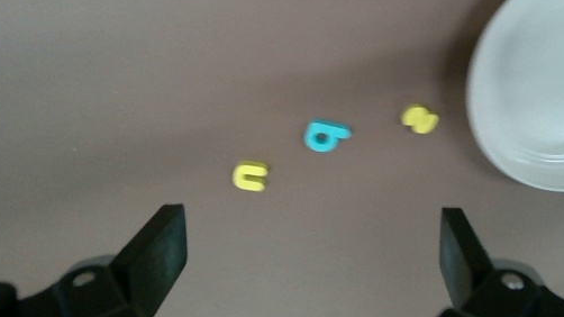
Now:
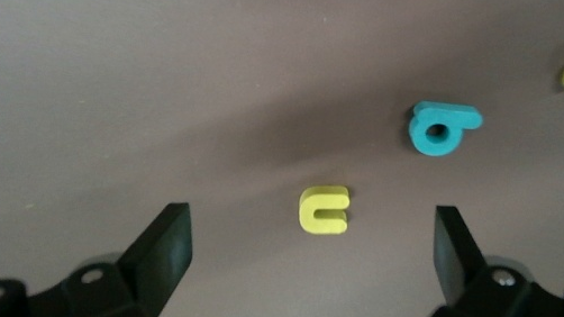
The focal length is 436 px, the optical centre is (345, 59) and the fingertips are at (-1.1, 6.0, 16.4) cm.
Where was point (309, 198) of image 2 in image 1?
[242, 166]
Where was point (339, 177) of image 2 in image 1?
[262, 157]
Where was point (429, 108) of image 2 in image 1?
[318, 123]
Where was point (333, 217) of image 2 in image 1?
[255, 180]
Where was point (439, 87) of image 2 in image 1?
[326, 111]
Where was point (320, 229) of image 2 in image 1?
[246, 187]
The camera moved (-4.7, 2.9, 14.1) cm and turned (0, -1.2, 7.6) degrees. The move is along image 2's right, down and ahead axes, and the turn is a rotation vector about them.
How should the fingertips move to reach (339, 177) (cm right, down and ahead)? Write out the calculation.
Same point in image 1: (262, 157)
Lens distortion: small
Without the rotation = (262, 157) rotated by (0, 1.2, -7.6) degrees = (285, 166)
Shift in x = 285 - 339 = -54 px
Pixels from centre = 285 - 345 = -60 px
Depth = (focal length · move right - pixels from centre · move ahead) / shift = (436 · (-4.7) - (-60) · 14.1) / (-54) = (-2049.2 - (-846)) / (-54) = -1203.2 / (-54) = 22.3 cm
Right of the camera = (x - centre x) · depth / focal length = (339 - 345) · 22.3 / 436 = -0.3 cm
Down from the camera = (y - centre y) · depth / focal length = (177 - 59) · 22.3 / 436 = 6.0 cm
From the fingertips = (right, down, depth) - fingertips = (-0.3, 6.0, 22.3) - (-1.1, 6.0, 16.4) = (0.8, 0.0, 5.9) cm
If I closed now, would that point be between the fingertips? no
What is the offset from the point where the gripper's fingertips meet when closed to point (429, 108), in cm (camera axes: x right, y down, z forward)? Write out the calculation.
Same point in image 1: (318, 123)
Lens distortion: small
Without the rotation = (318, 123) rotated by (0, 1.2, -7.6) degrees = (336, 125)
Shift in x = 336 - 429 = -93 px
Pixels from centre = 336 - 345 = -9 px
Depth = (focal length · move right - pixels from centre · move ahead) / shift = (436 · (-4.7) - (-9) · 14.1) / (-93) = (-2049.2 - (-126.9)) / (-93) = -1922.3 / (-93) = 20.7 cm
Right of the camera = (x - centre x) · depth / focal length = (429 - 345) · 20.7 / 436 = 4.0 cm
Down from the camera = (y - centre y) · depth / focal length = (108 - 59) · 20.7 / 436 = 2.3 cm
From the fingertips = (right, down, depth) - fingertips = (4.0, 2.3, 20.7) - (-1.1, 6.0, 16.4) = (5.1, -3.7, 4.3) cm
If I closed now, would that point be between the fingertips? no
